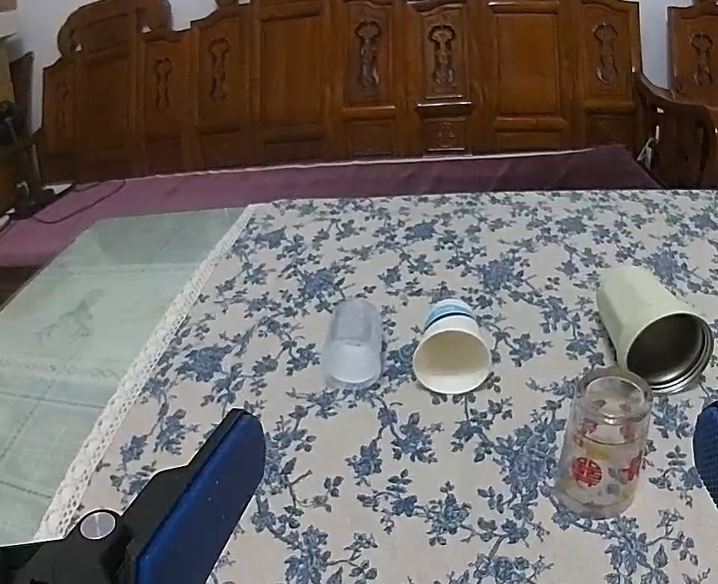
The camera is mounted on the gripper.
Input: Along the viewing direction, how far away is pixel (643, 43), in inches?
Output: It's 52.9in away.
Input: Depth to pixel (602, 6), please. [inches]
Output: 50.7in.
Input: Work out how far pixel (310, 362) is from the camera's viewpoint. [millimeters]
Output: Roughly 565mm from the viewpoint.
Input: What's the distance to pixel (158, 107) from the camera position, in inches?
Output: About 65.1in.
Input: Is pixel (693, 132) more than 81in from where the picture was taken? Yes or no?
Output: No
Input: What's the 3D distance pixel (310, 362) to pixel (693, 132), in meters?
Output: Best guess: 0.967m.
